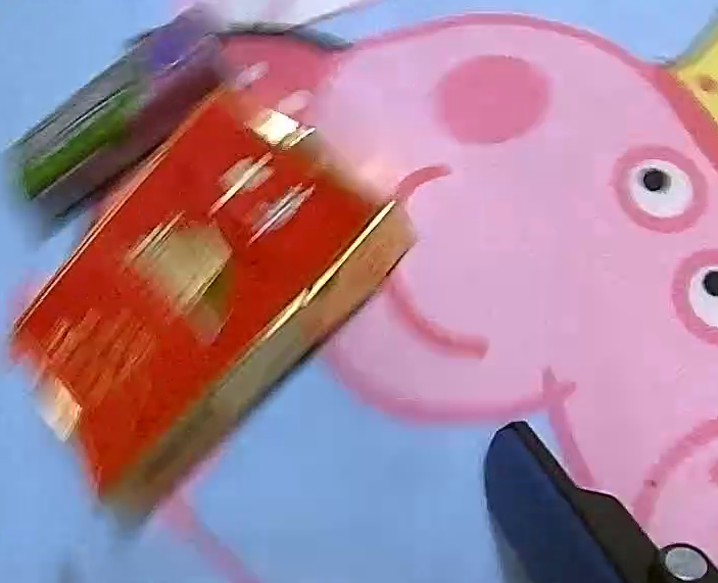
If I drew a straight line from the red box at <208, 283> to the spot at pixel <140, 509>, how long would it be in cm?
Answer:
6.2
If I drew a straight line from the spot at pixel <128, 174> to the printed pink pig at <607, 252>, how long would it be in cm?
Answer:
14.0
If I drew a straight line from the spot at pixel <238, 575> to the spot at pixel <534, 153>, how long would it be in cm?
Answer:
12.0
